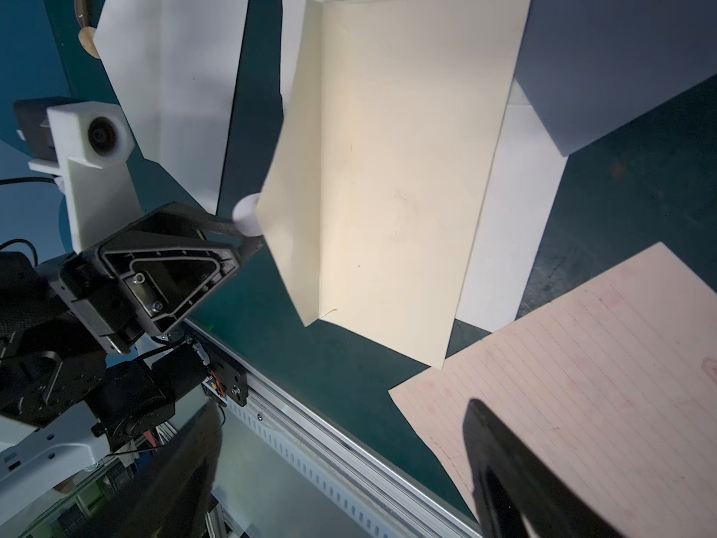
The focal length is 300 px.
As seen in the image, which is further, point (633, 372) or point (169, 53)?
point (169, 53)

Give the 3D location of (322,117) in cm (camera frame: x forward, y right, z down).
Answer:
(21.3, -2.7, -10.3)

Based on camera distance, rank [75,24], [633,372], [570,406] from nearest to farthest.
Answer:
[633,372] → [570,406] → [75,24]

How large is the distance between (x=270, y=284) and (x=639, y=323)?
28.2 cm

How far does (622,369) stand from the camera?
179 millimetres

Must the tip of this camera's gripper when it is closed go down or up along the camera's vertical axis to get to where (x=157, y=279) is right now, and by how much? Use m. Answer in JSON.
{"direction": "up", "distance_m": 0.040}

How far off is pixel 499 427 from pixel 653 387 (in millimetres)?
144

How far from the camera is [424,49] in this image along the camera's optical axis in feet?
0.542

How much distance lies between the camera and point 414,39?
16.5 cm

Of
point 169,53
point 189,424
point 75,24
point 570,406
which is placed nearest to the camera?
point 189,424

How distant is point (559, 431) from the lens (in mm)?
210

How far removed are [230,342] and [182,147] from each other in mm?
244

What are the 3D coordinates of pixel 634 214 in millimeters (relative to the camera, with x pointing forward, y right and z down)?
(151, 129, -24)

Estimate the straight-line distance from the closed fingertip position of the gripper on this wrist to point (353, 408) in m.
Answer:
0.234

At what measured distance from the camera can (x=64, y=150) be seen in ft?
0.464

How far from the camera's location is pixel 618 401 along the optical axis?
0.608ft

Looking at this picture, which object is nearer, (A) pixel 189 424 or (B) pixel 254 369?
(A) pixel 189 424

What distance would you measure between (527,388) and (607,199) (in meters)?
0.118

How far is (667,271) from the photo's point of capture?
0.153m

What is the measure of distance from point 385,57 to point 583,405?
0.227 m

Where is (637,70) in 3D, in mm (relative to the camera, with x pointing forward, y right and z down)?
(132, 117, -78)

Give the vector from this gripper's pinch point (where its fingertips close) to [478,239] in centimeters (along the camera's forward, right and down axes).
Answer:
(9.3, 8.0, -6.3)

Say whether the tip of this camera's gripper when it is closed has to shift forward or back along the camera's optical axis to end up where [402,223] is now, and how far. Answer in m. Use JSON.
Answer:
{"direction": "forward", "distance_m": 0.113}

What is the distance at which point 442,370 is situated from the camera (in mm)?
240

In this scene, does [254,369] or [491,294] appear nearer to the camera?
[491,294]

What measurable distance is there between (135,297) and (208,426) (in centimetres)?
13.2

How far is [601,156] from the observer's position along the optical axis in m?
0.148
